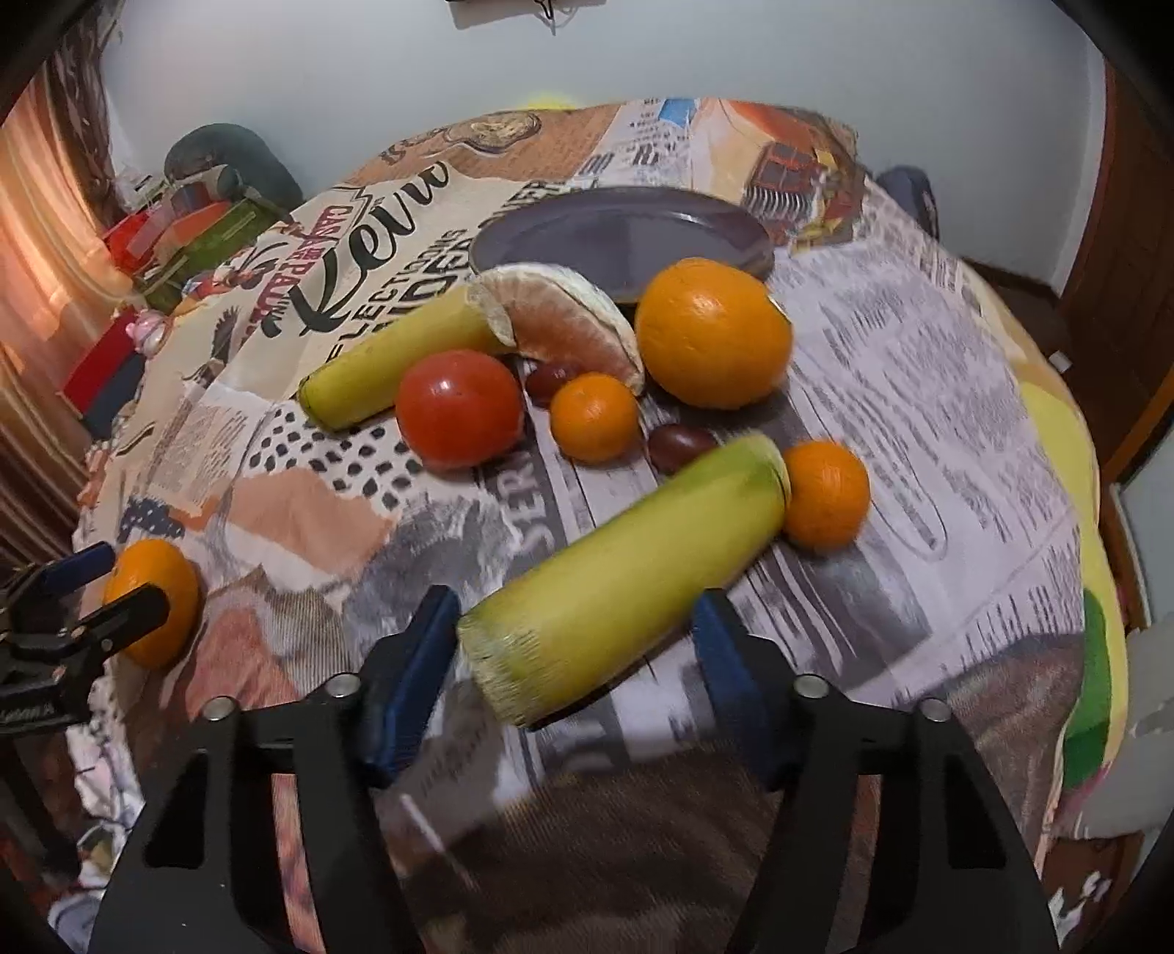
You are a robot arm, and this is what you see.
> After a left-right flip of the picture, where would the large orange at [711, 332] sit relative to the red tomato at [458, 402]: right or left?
left
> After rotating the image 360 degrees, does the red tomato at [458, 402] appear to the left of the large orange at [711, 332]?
yes
